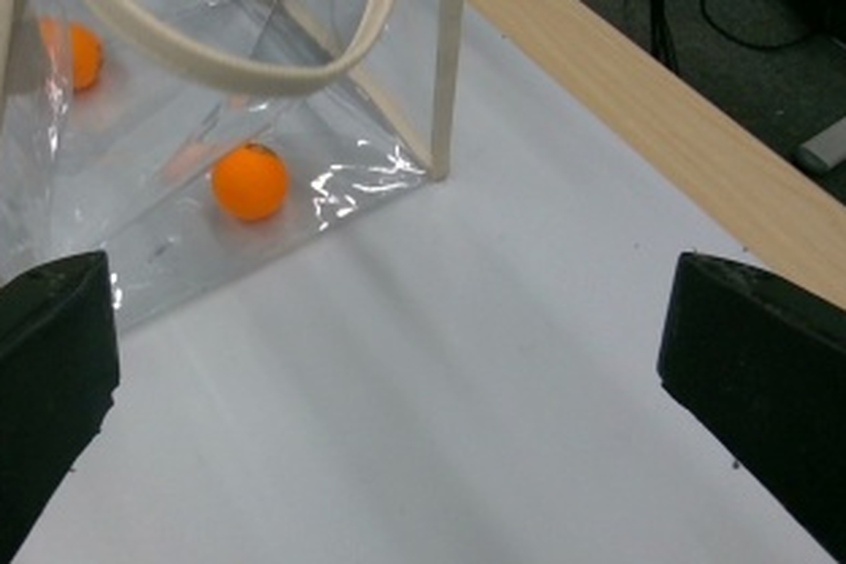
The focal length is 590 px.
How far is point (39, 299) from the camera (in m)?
0.072
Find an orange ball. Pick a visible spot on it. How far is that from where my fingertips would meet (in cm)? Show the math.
Where the fingertips would meet: at (384, 272), depth ≈ 11.2 cm
Orange ball: at (248, 174), depth ≈ 30.1 cm
Forward = object depth - fingertip depth = 30.1 - 11.2 = 18.9 cm
Right of the fingertips ≈ -5.5 cm
Down from the fingertips ≈ -3.9 cm
Straight-line distance = sqrt(forward^2 + right^2 + down^2) = sqrt(18.9^2 + (-5.5)^2 + (-3.9)^2) = 20.1 cm
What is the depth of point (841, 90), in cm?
125.7
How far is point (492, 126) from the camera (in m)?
0.362
